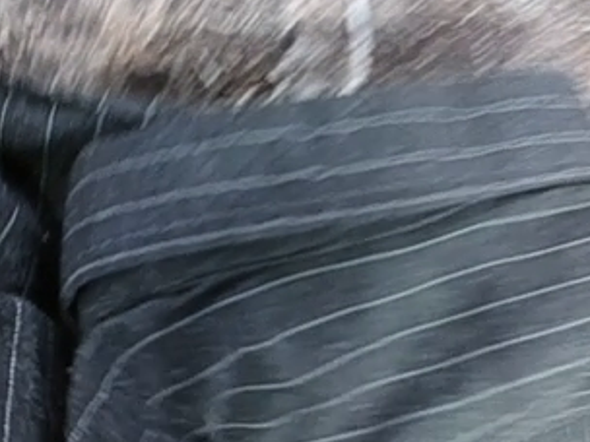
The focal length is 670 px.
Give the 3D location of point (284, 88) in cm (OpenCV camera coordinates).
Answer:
(-0.3, -3.9, 19.6)

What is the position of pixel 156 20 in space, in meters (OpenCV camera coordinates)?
(-0.040, -0.057, 0.181)

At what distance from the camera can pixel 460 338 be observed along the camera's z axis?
0.557ft

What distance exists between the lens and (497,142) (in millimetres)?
171

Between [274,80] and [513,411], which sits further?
[274,80]

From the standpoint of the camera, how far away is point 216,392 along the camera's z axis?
0.466 feet

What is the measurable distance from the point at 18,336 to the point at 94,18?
0.096 meters

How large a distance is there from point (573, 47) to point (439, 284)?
0.466 feet

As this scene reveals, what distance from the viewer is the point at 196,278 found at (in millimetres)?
142

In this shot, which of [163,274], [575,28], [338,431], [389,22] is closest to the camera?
[163,274]

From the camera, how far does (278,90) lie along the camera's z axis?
0.195 m

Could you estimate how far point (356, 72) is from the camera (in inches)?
8.12

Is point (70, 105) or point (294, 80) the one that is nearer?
point (70, 105)

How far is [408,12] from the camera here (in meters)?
0.217

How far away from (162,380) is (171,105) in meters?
0.079

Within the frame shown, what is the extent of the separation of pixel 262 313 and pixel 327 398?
28 millimetres

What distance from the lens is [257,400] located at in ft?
0.485
